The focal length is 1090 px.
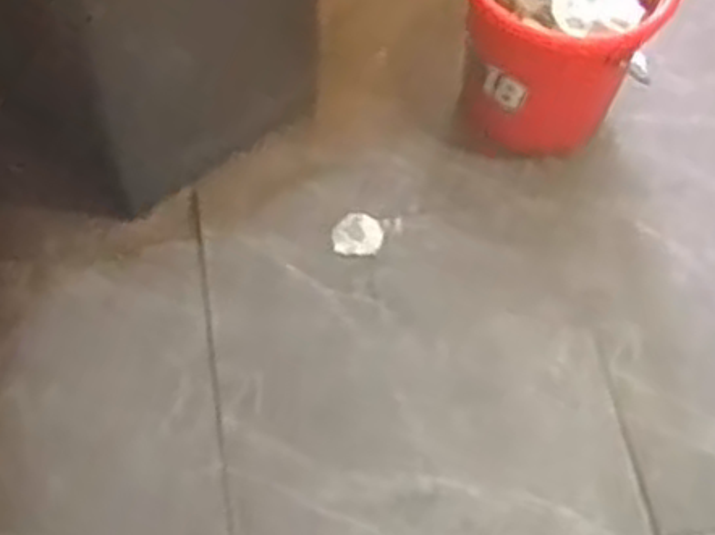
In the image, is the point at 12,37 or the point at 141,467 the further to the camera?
the point at 12,37

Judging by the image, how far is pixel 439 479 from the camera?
5.155 ft

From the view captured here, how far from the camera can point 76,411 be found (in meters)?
1.623

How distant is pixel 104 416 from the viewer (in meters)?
1.619

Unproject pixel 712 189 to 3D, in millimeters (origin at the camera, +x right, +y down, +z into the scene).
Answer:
(607, -133, 1854)

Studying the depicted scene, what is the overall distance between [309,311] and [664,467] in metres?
0.582

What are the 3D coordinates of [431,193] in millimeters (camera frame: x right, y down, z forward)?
(123, -124, 1818)

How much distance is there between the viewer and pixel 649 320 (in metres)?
1.688

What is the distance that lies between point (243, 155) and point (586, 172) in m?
0.573

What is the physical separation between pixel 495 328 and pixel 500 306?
4.1 centimetres

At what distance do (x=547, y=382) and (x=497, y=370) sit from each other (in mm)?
78

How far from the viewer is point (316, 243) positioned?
1.773m

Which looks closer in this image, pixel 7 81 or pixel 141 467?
pixel 141 467

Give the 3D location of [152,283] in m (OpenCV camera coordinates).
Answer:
(-0.323, 0.026, 1.727)

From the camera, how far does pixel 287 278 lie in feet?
5.695

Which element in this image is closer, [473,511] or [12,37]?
[473,511]

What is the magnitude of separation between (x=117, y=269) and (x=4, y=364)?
226 mm

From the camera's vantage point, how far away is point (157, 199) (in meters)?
1.793

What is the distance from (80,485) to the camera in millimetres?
1561

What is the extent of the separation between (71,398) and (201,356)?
7.91 inches

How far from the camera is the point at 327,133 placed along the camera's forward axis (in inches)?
72.78
